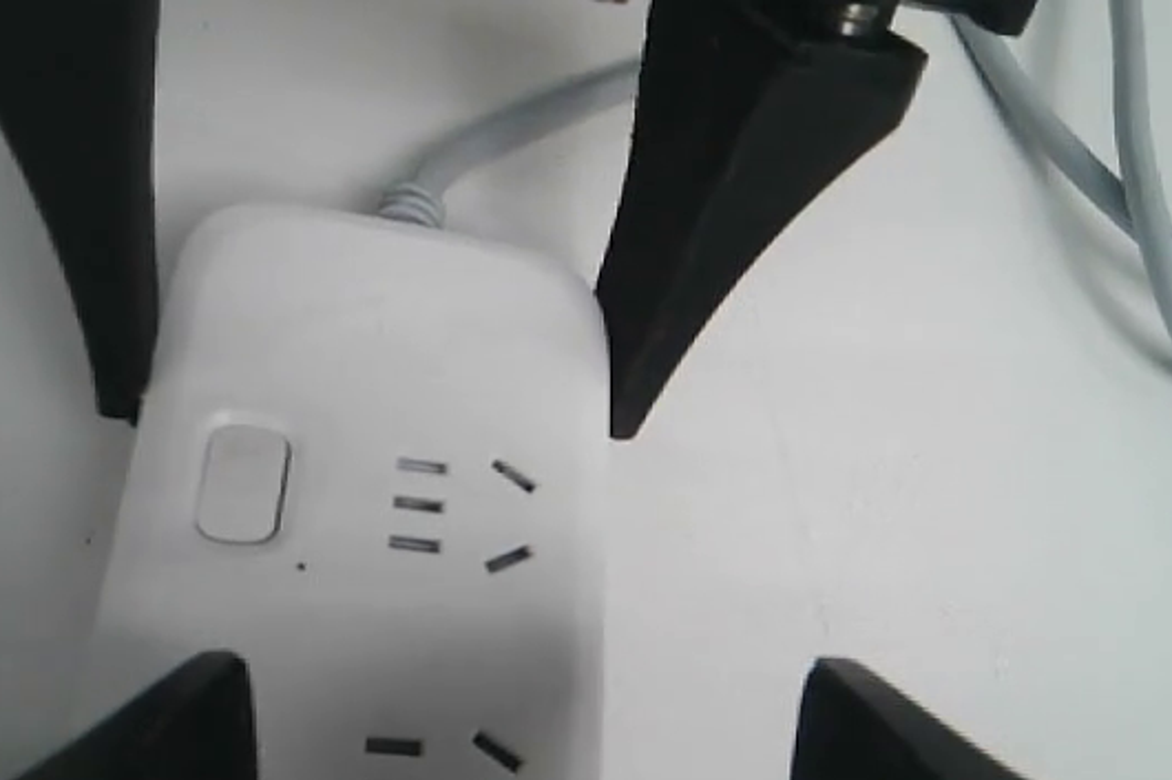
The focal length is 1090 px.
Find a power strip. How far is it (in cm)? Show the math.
Location: (365, 498)
Endpoints: (98, 631), (600, 642)
Span in pixels = sqrt((600 - 98)**2 + (642 - 631)**2) = 502 px
Physical span ~ 6.8 cm
Depth = focal length * physical span / span in pixels = 1090 * 6.8 / 502 = 14.8 cm
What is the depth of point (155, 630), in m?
0.142
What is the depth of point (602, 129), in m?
0.228
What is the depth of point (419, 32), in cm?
22.7
